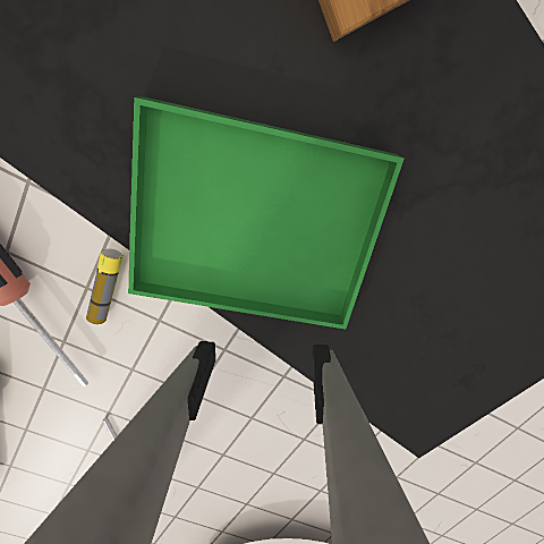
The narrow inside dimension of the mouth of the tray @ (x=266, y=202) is 90 mm.
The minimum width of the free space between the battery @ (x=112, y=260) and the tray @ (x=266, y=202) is 6 mm.
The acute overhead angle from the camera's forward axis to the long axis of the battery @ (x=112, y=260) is 21 degrees.
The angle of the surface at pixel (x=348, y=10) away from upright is 90 degrees.
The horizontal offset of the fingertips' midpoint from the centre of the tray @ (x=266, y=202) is 36 mm.
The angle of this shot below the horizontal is 64 degrees.
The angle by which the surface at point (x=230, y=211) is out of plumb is 90 degrees.
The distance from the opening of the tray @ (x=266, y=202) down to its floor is 10 mm.
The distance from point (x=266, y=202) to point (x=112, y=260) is 84 mm.
